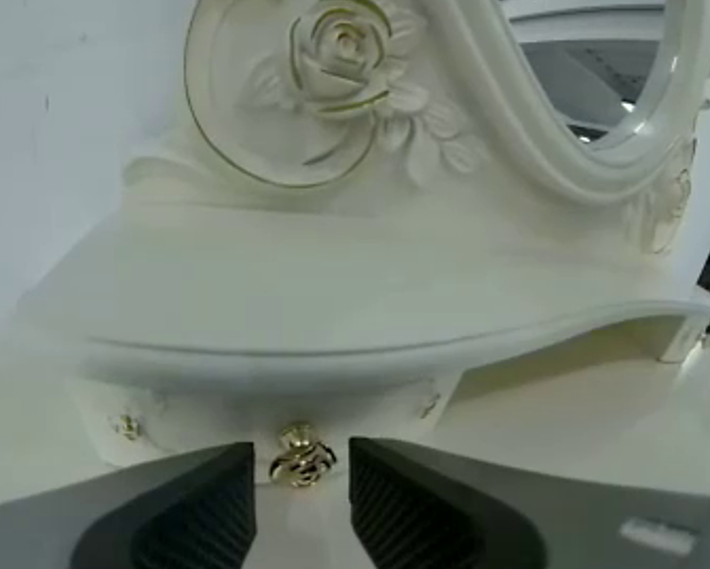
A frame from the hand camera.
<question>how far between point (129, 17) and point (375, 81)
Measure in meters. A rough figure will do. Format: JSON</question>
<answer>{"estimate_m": 0.16}</answer>
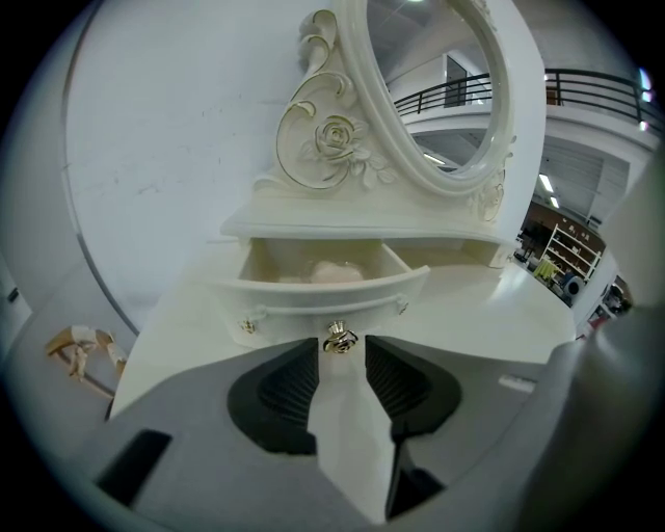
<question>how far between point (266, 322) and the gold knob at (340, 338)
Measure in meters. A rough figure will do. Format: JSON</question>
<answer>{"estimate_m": 0.05}</answer>
